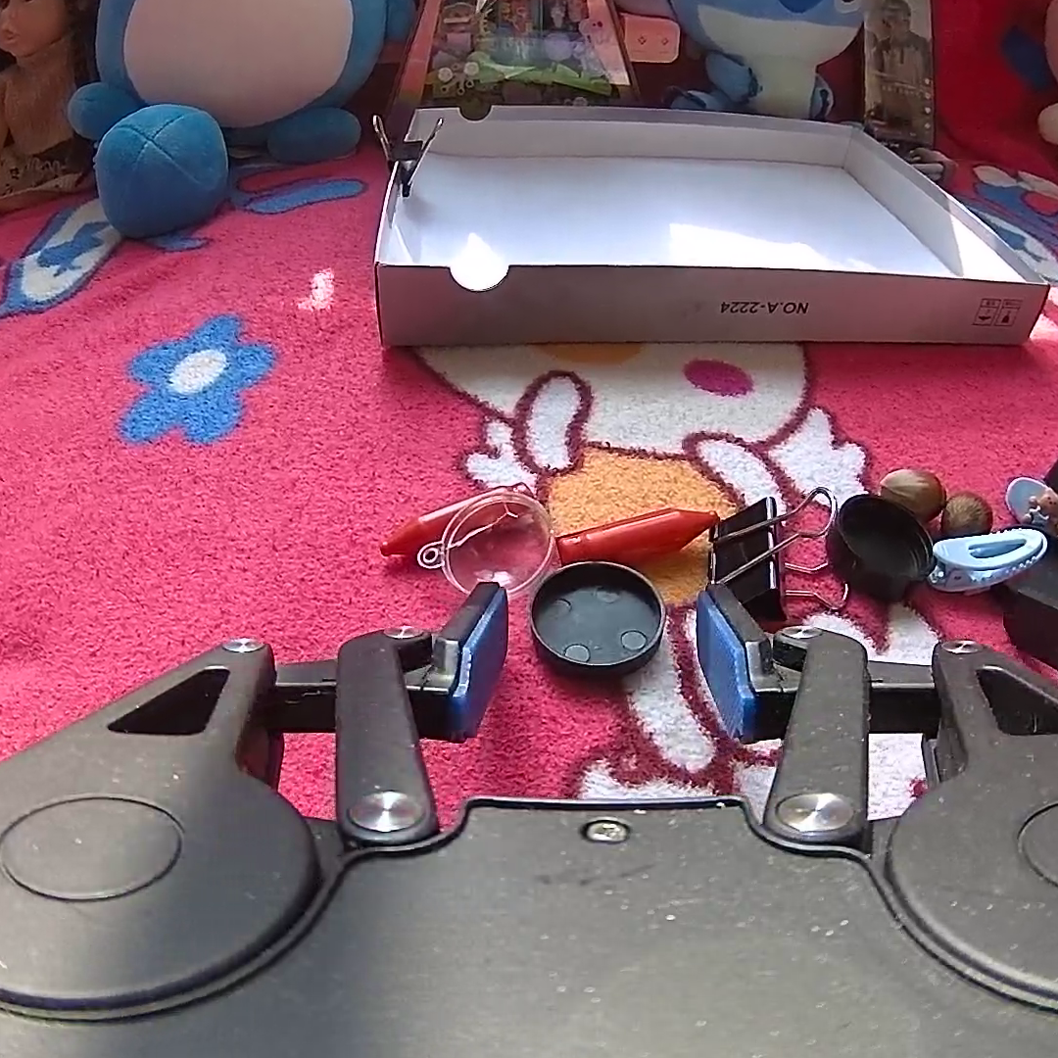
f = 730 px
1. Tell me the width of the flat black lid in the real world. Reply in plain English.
From the image, the width of the flat black lid is estimated at 0.033 m.
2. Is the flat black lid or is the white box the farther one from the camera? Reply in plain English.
For the flat black lid versus the white box, the deeper object is the white box.
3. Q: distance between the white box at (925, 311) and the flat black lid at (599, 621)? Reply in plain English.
The straight-line distance between the white box and the flat black lid is 0.206 m.
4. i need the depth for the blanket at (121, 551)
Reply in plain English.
The blanket sits 0.180 m from the camera.
